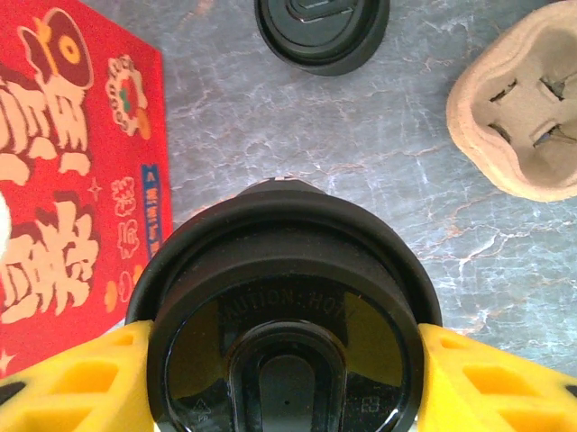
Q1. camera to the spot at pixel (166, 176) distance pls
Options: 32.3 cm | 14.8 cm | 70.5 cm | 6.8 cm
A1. 32.3 cm

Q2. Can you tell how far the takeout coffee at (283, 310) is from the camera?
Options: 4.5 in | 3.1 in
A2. 3.1 in

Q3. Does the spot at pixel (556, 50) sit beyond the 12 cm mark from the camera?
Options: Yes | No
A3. Yes

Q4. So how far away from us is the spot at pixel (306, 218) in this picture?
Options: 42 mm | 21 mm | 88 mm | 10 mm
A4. 88 mm

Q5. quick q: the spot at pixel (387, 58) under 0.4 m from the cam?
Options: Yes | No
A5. Yes

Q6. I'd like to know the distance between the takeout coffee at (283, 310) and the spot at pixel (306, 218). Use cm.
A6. 2.3 cm

